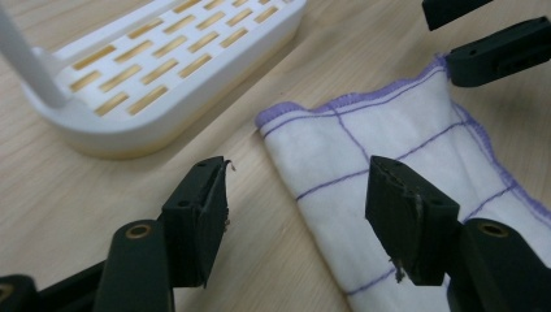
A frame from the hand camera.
[request] Distance of point (53, 65) from the lens?
[reply] Roughly 12.7cm.
[request] which one closer to camera, point (142, 224) or point (346, 20)?
[reply] Point (142, 224).
[request] Distance from camera: which is greater, point (168, 131) or point (256, 100)?
[reply] Point (256, 100).
